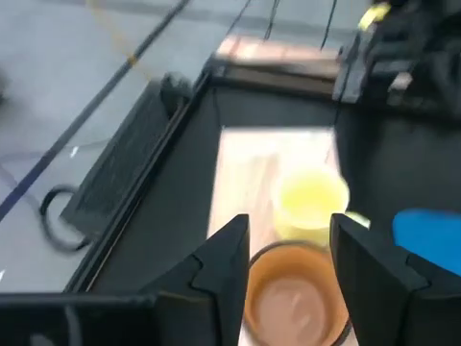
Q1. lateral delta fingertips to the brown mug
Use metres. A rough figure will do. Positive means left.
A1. -0.02

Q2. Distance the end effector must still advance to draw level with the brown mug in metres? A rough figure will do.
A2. 0.15

